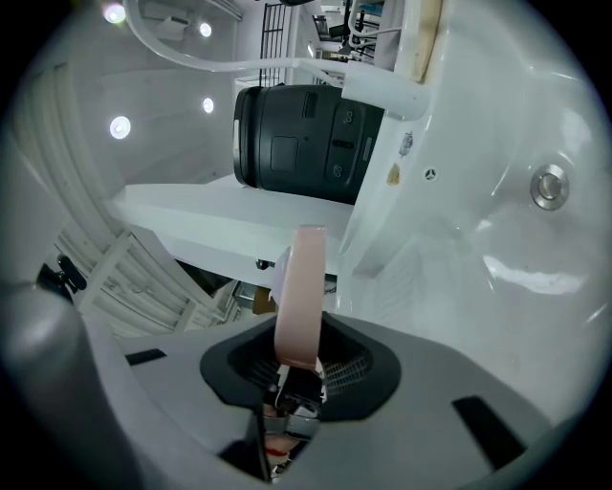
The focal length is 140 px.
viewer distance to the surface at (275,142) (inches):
22
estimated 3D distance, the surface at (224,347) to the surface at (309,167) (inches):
27
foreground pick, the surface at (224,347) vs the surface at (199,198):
surface at (224,347)
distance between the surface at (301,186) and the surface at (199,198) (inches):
20
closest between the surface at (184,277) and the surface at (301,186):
surface at (301,186)
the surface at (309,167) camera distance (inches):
24
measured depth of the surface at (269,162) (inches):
24
